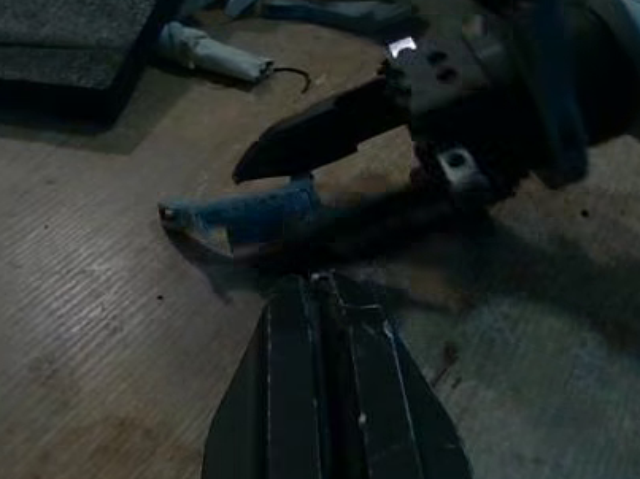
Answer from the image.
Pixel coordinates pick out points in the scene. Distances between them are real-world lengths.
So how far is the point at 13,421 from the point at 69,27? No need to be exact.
8 inches
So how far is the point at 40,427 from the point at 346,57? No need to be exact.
10 inches
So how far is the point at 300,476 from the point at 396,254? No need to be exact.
6 inches
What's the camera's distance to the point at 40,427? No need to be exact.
7 inches
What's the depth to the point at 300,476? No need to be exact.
3 inches
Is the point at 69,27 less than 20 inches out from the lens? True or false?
True
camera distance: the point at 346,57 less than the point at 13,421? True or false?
False
